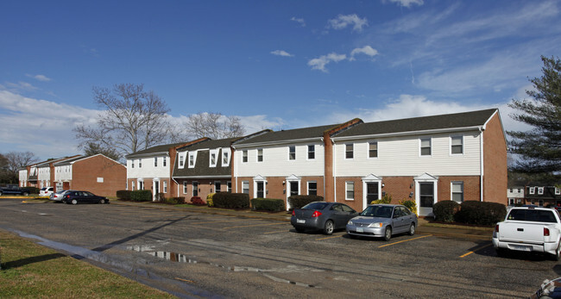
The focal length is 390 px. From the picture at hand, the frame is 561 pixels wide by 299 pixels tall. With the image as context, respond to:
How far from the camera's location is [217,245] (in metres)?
13.6

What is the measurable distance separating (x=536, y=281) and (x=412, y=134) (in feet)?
53.3

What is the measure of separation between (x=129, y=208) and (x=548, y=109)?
35.5 meters

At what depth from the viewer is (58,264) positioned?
9.32m

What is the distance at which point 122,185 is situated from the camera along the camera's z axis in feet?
224

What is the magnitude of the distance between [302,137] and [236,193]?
7.48m

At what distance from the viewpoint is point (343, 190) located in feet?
90.7

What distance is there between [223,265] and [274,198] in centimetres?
2106

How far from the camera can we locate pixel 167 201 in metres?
41.7

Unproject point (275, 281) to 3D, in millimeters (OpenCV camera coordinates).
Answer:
(-103, 2879, 8523)

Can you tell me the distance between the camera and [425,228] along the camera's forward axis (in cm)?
1966

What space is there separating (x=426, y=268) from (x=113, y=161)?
64.9m

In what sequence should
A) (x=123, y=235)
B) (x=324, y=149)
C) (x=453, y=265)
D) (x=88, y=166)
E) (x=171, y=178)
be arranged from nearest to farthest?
(x=453, y=265)
(x=123, y=235)
(x=324, y=149)
(x=171, y=178)
(x=88, y=166)

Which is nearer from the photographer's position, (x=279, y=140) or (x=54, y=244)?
(x=54, y=244)

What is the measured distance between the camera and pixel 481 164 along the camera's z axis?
71.0 feet

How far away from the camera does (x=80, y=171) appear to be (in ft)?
208

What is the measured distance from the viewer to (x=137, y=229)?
1778cm

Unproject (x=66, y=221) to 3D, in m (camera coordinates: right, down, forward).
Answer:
(-11.47, 3.89, 20.98)

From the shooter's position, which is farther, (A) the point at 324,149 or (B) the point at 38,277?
(A) the point at 324,149

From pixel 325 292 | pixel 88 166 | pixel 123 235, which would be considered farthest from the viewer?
pixel 88 166

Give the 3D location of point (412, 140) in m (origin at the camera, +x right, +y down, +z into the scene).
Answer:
(8.29, -0.54, 24.62)

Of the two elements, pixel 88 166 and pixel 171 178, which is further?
pixel 88 166

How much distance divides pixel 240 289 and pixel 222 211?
2271cm
